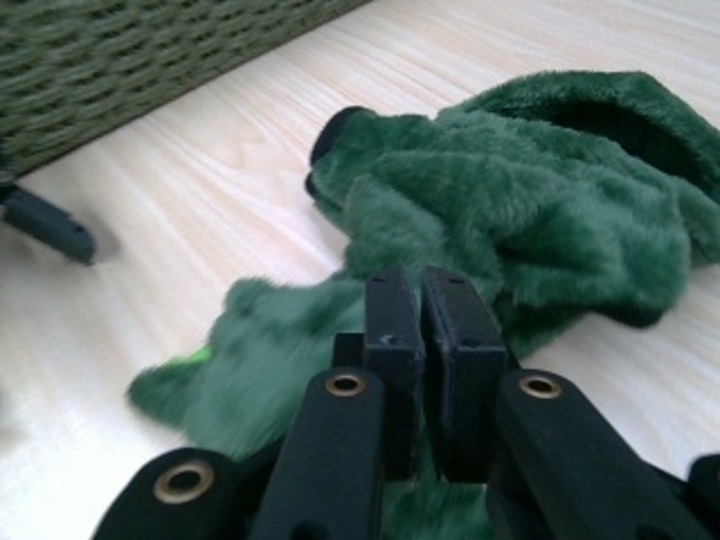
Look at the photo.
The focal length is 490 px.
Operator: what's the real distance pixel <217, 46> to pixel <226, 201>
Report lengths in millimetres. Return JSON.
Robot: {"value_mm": 121}
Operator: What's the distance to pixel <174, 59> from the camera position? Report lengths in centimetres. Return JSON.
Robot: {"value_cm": 29.7}
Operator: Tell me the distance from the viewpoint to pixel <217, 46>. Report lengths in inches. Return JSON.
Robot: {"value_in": 12.2}
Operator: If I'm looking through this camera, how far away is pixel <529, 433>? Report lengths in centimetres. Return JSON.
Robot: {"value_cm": 6.0}
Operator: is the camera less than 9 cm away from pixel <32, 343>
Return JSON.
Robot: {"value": false}
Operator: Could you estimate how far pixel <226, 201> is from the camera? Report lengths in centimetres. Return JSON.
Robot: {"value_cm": 25.5}
